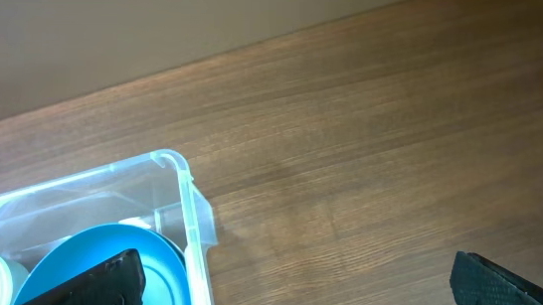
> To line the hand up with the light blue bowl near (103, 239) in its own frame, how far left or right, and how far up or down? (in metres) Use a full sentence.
The alignment correction needed for the light blue bowl near (103, 239) in gripper coordinates is 0.234 m to the left and 0.179 m down.
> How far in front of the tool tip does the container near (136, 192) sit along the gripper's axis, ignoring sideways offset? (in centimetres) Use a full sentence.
The remaining forward travel before the fingers are even with the container near (136, 192) is 24.2 cm.
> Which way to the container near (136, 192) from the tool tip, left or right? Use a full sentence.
Measured against the claw, the container near (136, 192) lies left.
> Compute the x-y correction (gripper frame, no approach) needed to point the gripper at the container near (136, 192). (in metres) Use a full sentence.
Aligning the claw with the container near (136, 192) in the gripper's own frame takes 0.196 m to the left and 0.129 m down.
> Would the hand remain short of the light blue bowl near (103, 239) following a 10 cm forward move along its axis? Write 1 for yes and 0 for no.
1
